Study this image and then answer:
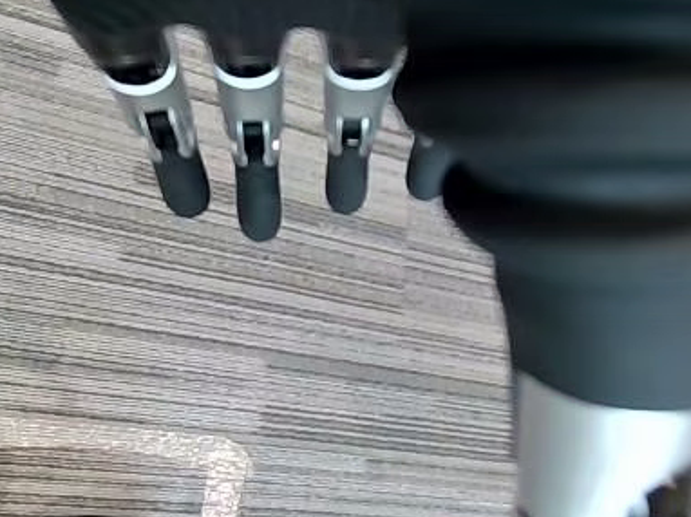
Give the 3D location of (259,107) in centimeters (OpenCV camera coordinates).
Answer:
(-2.2, -3.9, 14.7)

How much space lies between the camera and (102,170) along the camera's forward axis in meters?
0.604

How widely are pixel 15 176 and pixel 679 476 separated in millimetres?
643

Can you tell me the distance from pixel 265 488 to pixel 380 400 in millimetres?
171

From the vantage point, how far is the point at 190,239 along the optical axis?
0.617m

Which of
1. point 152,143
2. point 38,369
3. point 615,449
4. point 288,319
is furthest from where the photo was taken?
point 288,319

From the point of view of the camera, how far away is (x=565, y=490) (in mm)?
65

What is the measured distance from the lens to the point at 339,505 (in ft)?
1.905

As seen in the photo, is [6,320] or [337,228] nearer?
[6,320]

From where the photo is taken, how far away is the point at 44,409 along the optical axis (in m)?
0.508

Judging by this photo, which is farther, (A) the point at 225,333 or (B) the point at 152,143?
(A) the point at 225,333

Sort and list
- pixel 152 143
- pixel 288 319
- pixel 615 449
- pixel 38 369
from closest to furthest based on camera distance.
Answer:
pixel 615 449, pixel 152 143, pixel 38 369, pixel 288 319

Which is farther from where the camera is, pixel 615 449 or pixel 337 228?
pixel 337 228

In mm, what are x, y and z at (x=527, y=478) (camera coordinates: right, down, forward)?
(24, 29, 70)

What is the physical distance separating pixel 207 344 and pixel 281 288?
11.0 centimetres

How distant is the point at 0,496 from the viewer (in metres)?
0.472

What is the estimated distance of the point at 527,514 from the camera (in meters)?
0.075

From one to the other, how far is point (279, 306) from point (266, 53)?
0.523 meters

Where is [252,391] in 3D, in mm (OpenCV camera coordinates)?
(-102, 147, 586)

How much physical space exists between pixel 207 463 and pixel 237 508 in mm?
58

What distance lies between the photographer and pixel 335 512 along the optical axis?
0.577 m

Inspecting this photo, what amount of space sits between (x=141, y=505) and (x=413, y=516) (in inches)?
11.94

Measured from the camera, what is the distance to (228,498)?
54.2 centimetres
